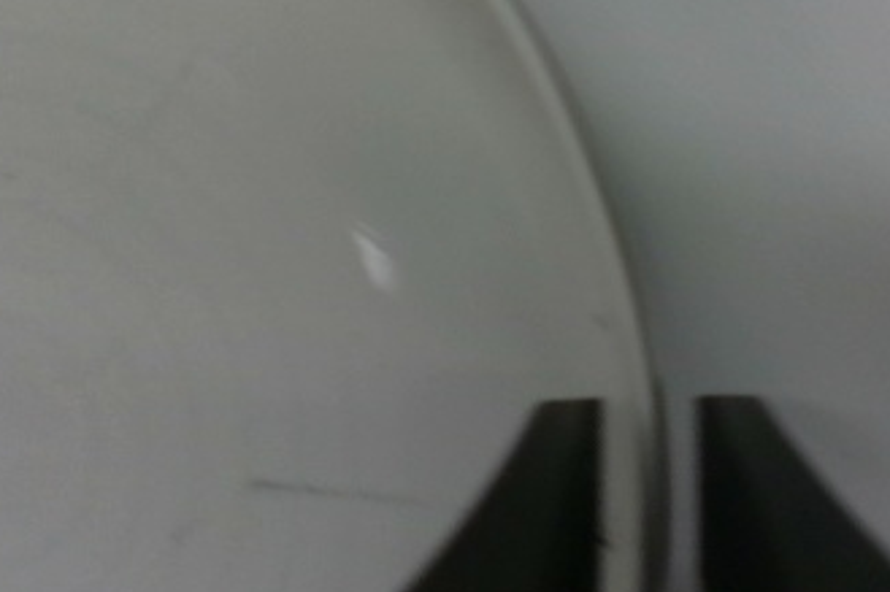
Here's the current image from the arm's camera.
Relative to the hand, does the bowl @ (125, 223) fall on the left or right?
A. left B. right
A

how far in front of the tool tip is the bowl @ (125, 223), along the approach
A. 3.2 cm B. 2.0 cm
A

